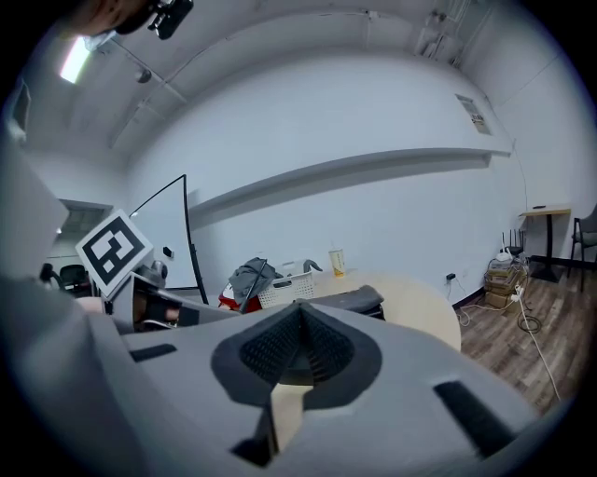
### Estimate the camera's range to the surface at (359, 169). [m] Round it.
0.95 m.

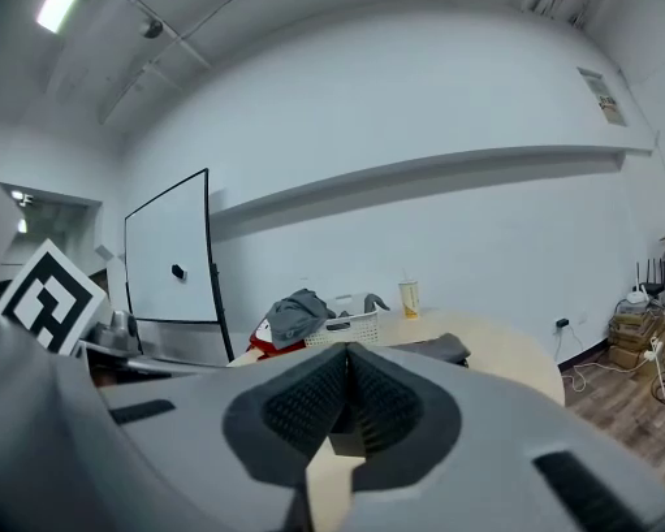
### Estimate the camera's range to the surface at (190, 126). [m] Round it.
1.23 m.

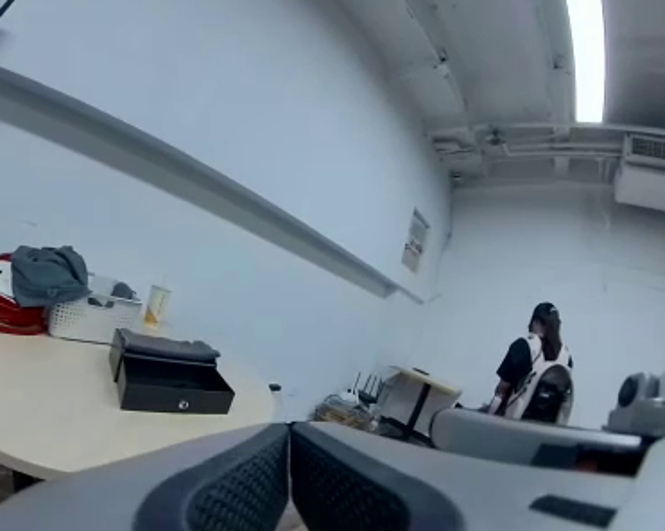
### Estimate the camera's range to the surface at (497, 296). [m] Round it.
2.56 m.

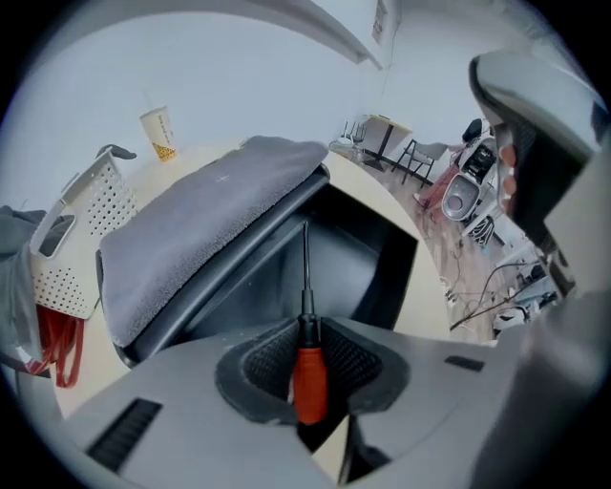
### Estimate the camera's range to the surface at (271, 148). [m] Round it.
0.14 m.

